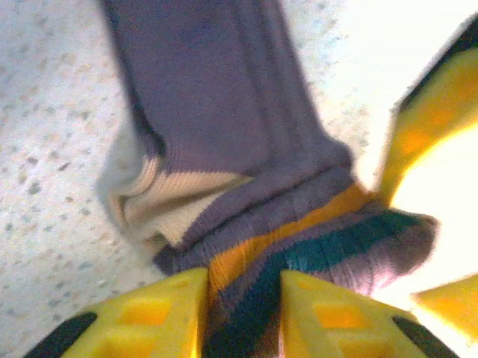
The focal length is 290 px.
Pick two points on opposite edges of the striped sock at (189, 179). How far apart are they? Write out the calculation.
Actual size ≈ 10.2 cm
Opposite edges: (122, 223), (310, 101)
Size in the image = √((310 - 122)² + (223 - 101)²) = 224 px
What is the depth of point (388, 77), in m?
0.165
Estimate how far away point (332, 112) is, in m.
0.149
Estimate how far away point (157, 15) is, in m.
0.119
